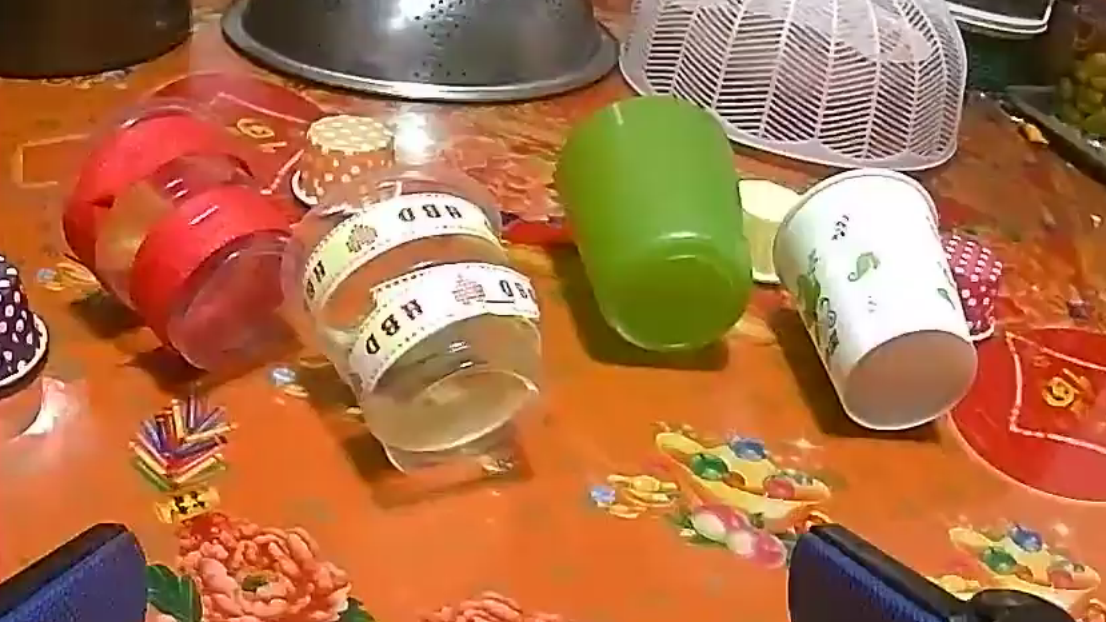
If the white cup at <862, 266> drifted to the right in the image, would it gain clearance from the green cup at <647, 175>?
Yes
Does nudging the green cup at <647, 175> on its left side, as the camera sees it, move it closer or farther, relative to the white cup at <862, 266>?
Closer
